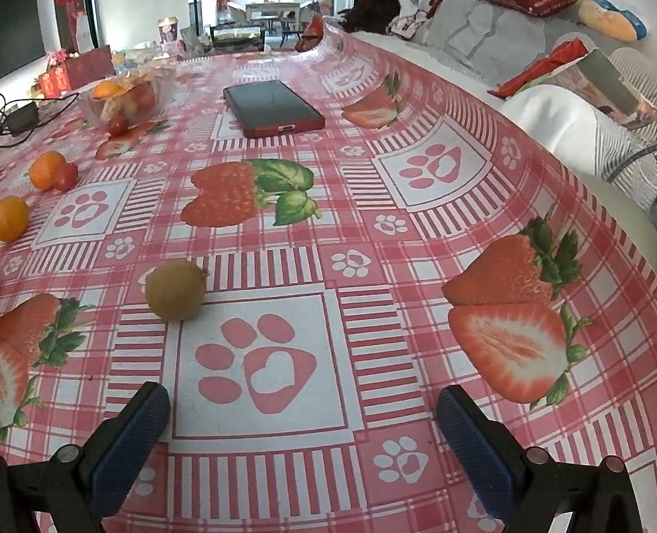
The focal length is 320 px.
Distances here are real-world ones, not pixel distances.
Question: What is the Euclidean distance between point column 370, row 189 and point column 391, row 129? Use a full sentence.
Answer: A straight line from point column 370, row 189 to point column 391, row 129 would be 3.6 inches long.

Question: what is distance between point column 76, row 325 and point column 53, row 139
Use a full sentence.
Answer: Taking depth into account, point column 76, row 325 and point column 53, row 139 are 14.2 inches apart.

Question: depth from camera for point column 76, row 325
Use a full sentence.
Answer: Point column 76, row 325 is at a depth of 4.7 inches.

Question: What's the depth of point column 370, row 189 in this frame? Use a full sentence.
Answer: From the viewpoint of this photo, point column 370, row 189 is 8.1 inches away.

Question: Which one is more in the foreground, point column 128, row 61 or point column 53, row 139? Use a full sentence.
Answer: Of point column 128, row 61 and point column 53, row 139, the lower depth value goes to point column 53, row 139.

